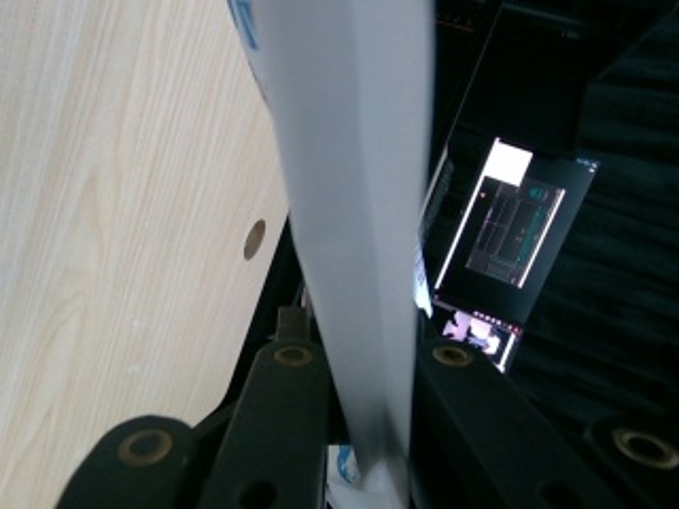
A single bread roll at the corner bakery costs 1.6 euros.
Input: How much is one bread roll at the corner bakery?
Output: 1.6 euros
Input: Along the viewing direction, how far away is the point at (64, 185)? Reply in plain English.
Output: The point at (64, 185) has a depth from the camera of 0.7 ft.
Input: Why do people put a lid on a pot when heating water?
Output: A lid keeps the heat in, so the water boils faster.
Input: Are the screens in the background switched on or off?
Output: switched on
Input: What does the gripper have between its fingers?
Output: a whitish, smooth item with some blue markings
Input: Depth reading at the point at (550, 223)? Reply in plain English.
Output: Relative to the camera, the point at (550, 223) sits at a depth of 6.1 ft.
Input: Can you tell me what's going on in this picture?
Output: A black gripper is around a pale, smooth item beside a light wood-grain surface, with lit screens in the dark background.
